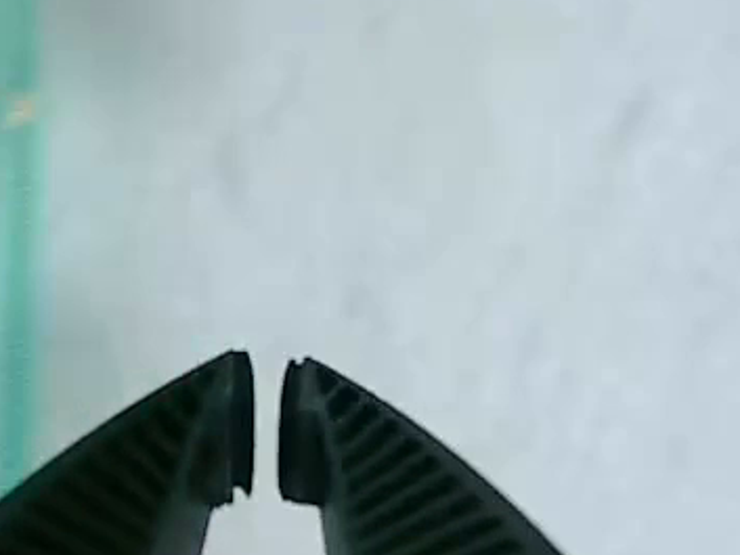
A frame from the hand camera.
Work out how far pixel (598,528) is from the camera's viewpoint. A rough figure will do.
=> 20 centimetres.
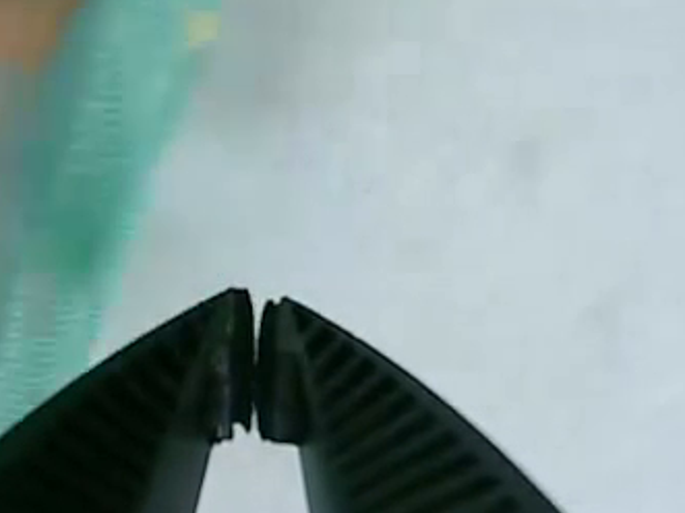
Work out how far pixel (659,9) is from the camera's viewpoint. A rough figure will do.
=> 13 centimetres.
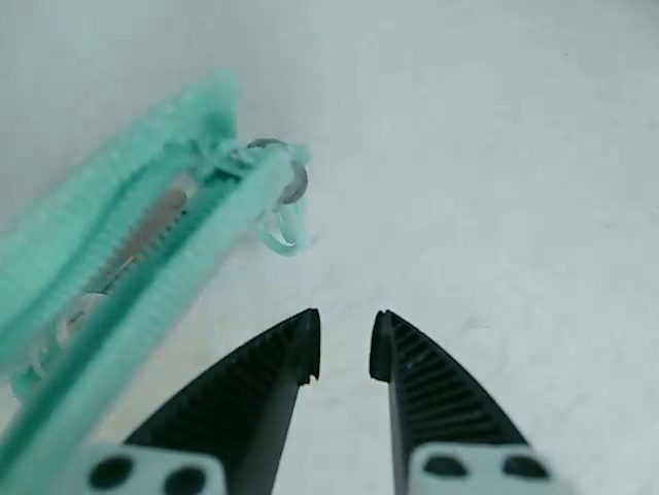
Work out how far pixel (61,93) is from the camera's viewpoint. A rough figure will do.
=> 27 centimetres.
